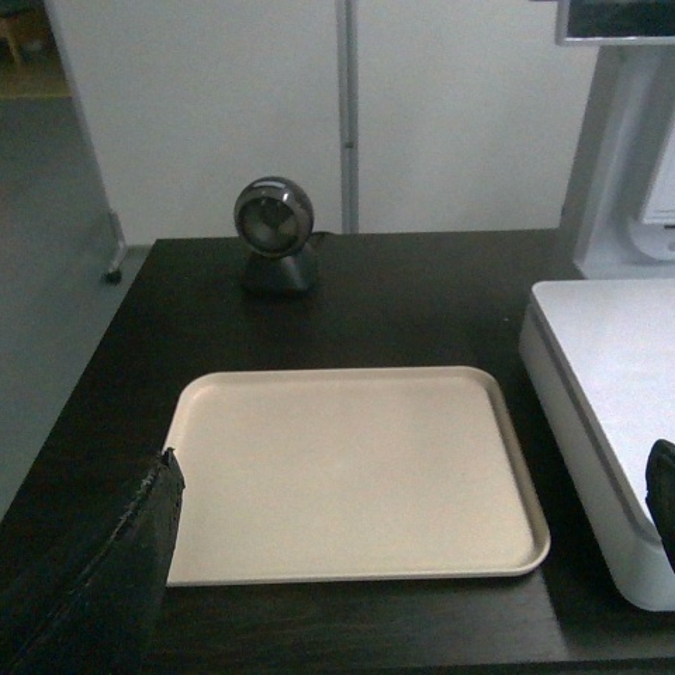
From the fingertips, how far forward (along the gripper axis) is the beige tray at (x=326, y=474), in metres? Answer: 0.274
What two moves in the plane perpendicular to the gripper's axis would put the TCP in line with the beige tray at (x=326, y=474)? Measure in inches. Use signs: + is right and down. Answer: -1.4, 10.1
